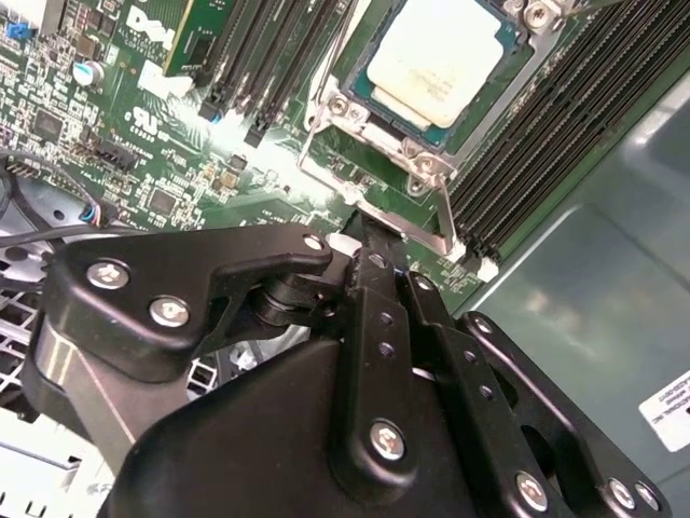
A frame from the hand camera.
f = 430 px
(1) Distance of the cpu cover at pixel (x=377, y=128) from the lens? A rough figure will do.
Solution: Looks like 18 cm.
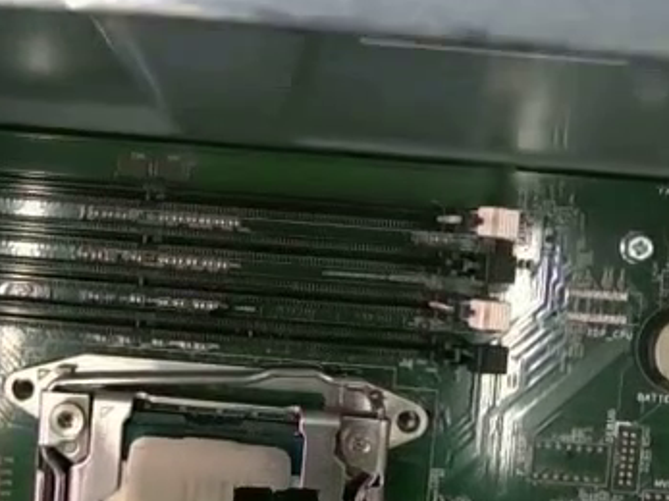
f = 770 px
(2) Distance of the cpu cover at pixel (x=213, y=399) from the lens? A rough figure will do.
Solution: Looks like 18 cm.
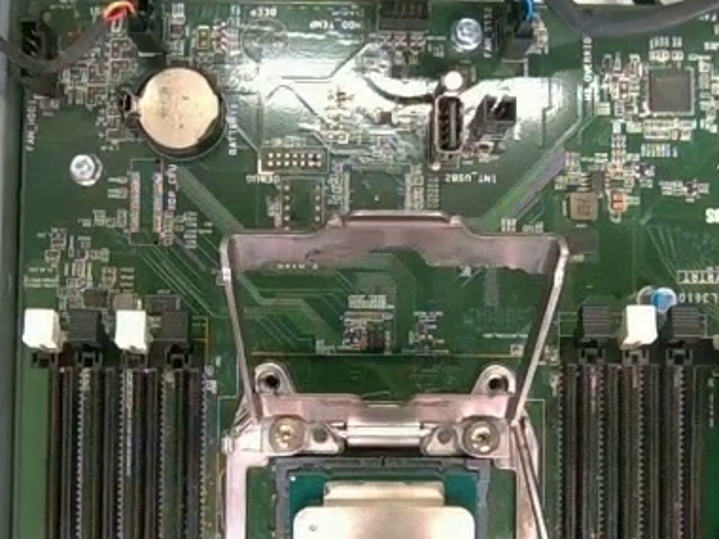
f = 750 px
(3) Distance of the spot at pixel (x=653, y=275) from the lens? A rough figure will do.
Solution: Looks like 19 cm.
